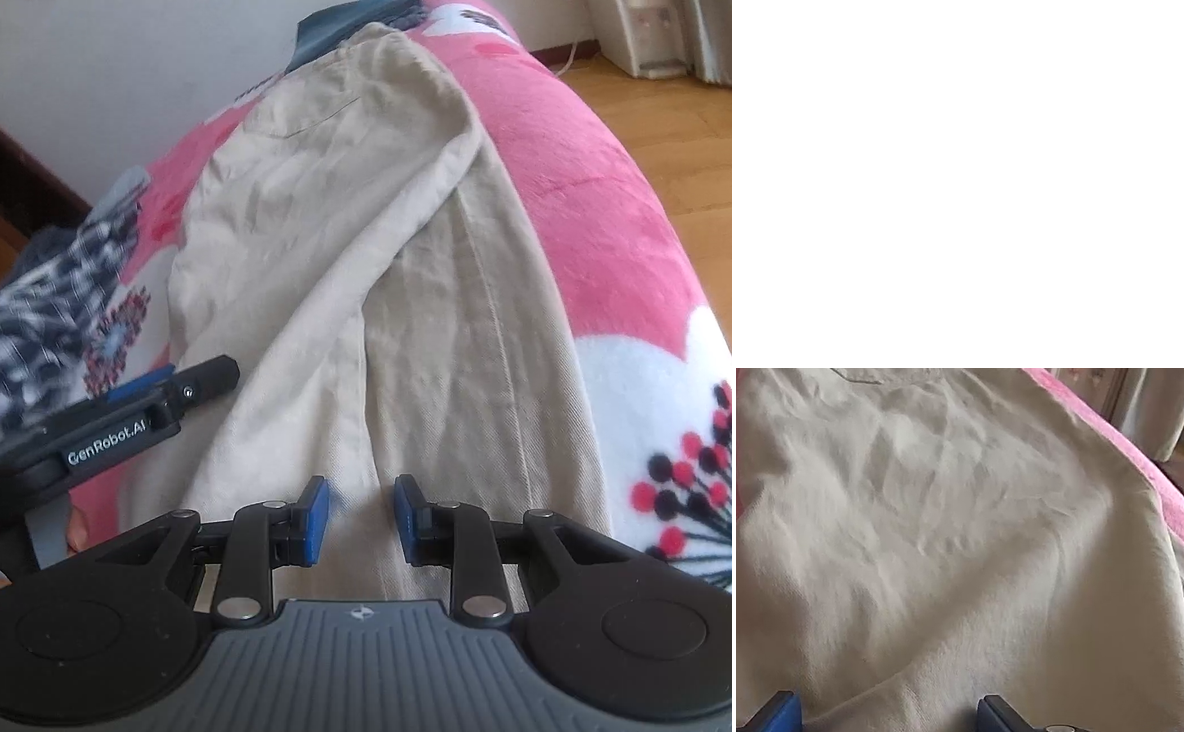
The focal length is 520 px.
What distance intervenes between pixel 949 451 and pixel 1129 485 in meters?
0.108

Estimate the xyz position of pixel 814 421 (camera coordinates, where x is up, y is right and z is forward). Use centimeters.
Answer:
(6.1, -6.7, 23.1)

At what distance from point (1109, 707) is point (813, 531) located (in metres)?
0.125

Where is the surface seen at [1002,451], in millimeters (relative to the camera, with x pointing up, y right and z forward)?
(58, 26, 303)

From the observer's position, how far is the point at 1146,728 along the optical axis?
0.155 m

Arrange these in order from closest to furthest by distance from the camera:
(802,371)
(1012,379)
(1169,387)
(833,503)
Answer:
(833,503), (802,371), (1012,379), (1169,387)

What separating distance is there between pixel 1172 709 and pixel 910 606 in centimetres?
10.0

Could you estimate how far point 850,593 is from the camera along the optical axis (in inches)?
7.08

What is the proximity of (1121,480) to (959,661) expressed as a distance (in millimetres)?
189

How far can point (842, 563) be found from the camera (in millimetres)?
189

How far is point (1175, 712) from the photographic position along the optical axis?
157 millimetres

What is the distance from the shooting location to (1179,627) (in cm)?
19.3

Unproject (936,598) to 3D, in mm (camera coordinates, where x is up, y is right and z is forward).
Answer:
(-18, -9, 192)

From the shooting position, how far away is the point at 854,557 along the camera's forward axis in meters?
0.195

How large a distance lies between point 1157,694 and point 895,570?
0.107m

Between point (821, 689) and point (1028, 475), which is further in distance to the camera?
point (1028, 475)

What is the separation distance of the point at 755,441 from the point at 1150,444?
153.5 cm

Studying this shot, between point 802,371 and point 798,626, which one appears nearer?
point 798,626

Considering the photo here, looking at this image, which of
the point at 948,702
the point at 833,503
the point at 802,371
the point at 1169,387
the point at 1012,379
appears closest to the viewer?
the point at 948,702

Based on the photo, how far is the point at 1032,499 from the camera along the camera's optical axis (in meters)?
0.271

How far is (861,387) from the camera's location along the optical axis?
0.314 m

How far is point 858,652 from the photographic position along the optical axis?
163 mm
